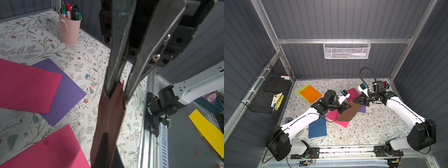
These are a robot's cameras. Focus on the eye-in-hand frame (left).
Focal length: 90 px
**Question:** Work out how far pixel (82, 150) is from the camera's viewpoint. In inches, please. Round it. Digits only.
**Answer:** 11

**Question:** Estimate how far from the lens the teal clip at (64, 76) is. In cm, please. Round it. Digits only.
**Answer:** 36

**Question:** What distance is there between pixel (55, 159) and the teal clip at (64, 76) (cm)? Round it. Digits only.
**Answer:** 25

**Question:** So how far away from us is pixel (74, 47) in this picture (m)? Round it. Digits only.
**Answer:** 0.47

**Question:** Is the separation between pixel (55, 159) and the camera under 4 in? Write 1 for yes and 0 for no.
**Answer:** 0

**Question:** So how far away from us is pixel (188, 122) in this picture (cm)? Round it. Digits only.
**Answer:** 55

